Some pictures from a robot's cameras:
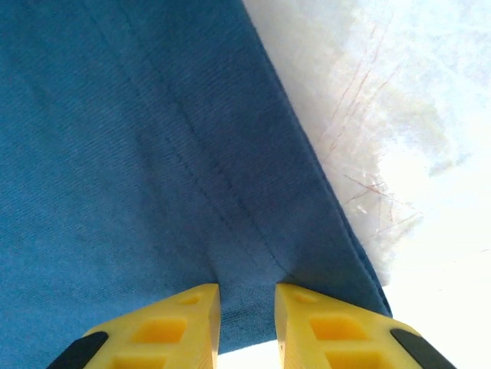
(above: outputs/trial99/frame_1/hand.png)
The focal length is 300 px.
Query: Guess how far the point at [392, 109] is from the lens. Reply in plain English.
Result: Roughly 0.065 m from the viewpoint.
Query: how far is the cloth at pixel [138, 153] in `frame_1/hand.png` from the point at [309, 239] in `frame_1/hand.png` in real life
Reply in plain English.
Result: I get 0.047 m.
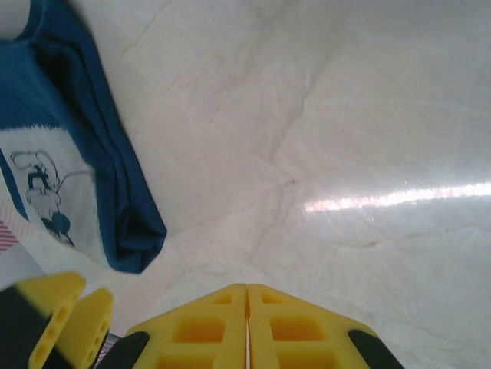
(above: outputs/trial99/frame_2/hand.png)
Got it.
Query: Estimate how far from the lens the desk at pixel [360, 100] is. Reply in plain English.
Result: Estimated at 0.126 m.
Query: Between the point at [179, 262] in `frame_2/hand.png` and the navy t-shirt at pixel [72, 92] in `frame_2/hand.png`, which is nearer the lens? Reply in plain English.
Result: The navy t-shirt at pixel [72, 92] in `frame_2/hand.png` is nearer.
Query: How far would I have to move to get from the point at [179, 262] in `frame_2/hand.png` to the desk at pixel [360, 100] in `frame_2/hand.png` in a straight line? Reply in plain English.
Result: Best guess: 0.221 m.
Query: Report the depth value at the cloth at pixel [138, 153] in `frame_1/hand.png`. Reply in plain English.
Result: I'd say 0.073 m.
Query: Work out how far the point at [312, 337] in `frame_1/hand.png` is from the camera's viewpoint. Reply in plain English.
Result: I'd say 0.061 m.
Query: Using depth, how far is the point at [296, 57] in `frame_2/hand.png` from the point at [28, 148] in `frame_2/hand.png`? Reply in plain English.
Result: Roughly 0.224 m in a straight line.
